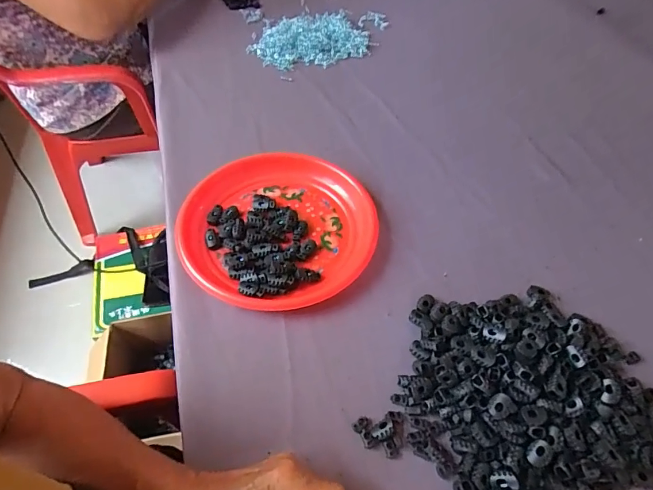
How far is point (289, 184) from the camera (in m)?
0.469
